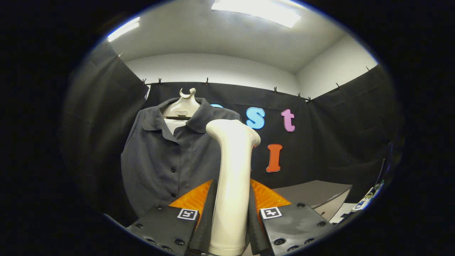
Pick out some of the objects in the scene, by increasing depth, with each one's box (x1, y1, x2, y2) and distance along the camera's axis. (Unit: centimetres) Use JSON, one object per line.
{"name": "dark gray shirt", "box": [121, 98, 241, 217], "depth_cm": 30.3}
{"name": "cream clothes hanger", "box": [162, 88, 200, 120], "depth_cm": 40.3}
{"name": "black curtain", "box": [144, 82, 317, 188], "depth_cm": 114.1}
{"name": "blue letter s", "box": [246, 107, 265, 129], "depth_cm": 115.1}

